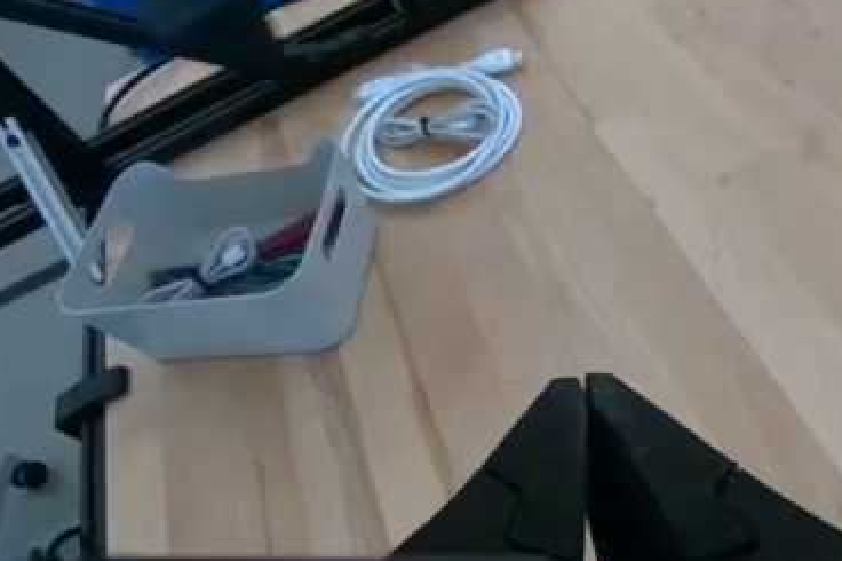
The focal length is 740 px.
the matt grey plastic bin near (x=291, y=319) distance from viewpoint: 18.9 in.
